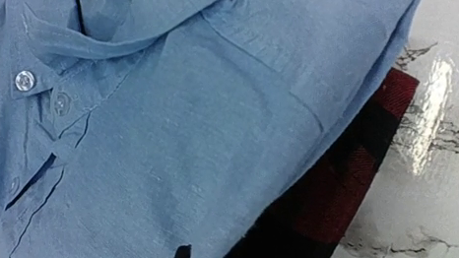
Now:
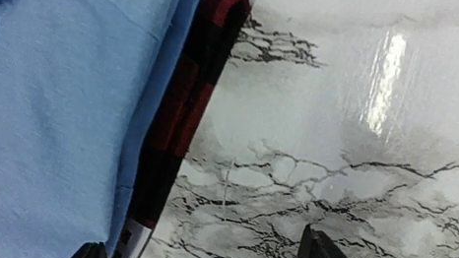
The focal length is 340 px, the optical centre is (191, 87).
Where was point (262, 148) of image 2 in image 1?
[419, 234]
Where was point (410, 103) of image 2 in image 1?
out of view
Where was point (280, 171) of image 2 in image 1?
[433, 256]
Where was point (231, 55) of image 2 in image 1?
[394, 141]
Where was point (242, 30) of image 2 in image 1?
[405, 115]
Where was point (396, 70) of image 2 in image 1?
out of view
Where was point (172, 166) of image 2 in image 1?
[324, 251]
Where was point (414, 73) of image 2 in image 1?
out of view
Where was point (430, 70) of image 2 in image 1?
out of view
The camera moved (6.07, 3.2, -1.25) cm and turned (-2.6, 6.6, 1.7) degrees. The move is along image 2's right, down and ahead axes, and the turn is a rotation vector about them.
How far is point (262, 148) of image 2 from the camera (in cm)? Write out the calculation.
In image 1: (419, 234)
Lens distortion: too large to triangulate
Depth ≈ 15.0 cm
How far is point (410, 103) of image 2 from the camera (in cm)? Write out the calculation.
In image 1: out of view, so can't triangulate
Depth ≈ 12.3 cm
